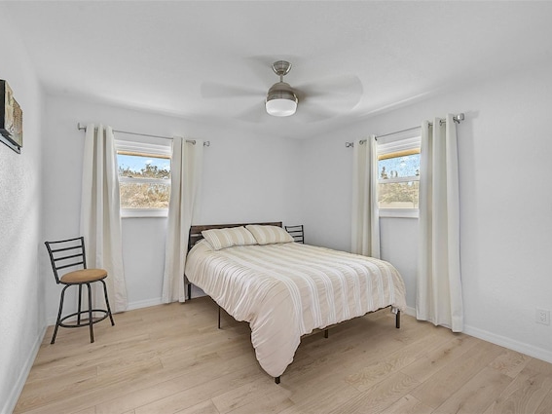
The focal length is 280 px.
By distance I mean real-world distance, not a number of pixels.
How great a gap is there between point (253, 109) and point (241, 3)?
1689mm

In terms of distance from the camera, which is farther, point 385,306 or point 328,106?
point 328,106

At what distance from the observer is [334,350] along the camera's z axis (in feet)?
7.96

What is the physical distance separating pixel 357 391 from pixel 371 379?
19 centimetres

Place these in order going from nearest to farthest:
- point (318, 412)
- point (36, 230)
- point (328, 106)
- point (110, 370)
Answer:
point (318, 412)
point (110, 370)
point (36, 230)
point (328, 106)

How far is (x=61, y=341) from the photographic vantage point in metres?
2.56

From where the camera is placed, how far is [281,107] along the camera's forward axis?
2.35 metres

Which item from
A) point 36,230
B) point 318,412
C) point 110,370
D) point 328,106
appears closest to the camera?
point 318,412

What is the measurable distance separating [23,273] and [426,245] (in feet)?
11.9

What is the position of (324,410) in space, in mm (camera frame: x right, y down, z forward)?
(300, 1257, 1706)

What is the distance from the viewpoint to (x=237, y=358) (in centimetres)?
228

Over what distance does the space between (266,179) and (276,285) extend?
264 cm

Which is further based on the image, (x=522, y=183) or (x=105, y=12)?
(x=522, y=183)

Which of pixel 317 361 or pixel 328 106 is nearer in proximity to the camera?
pixel 317 361

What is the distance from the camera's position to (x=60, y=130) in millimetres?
3024

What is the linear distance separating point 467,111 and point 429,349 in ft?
7.47

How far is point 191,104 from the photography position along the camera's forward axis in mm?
3223

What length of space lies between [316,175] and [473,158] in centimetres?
226

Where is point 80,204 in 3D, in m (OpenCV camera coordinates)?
(-2.20, -0.03, 3.09)

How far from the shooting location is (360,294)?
8.02 ft

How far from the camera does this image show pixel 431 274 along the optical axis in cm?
297

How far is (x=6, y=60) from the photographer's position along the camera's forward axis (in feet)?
5.54

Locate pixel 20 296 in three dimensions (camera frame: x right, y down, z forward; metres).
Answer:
(-1.82, 0.64, 1.96)
